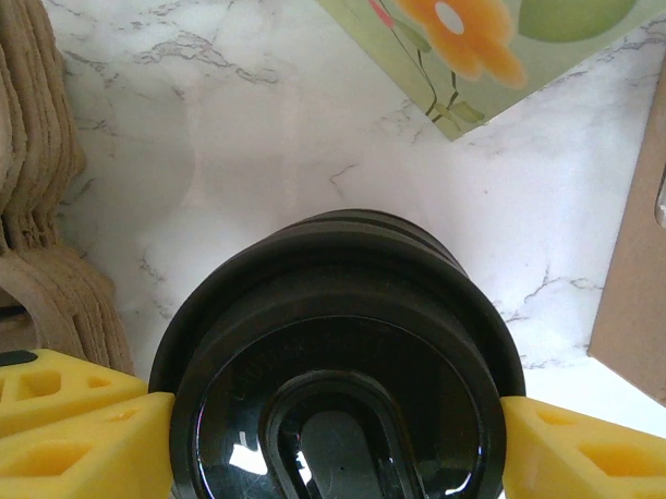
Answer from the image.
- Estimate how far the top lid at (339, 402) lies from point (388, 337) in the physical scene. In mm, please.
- 15mm
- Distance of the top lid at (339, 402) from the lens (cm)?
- 8.1cm
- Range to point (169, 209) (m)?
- 0.206m
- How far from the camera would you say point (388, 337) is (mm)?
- 80mm
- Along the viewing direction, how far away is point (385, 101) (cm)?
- 19.3cm
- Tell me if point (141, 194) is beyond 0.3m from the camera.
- no
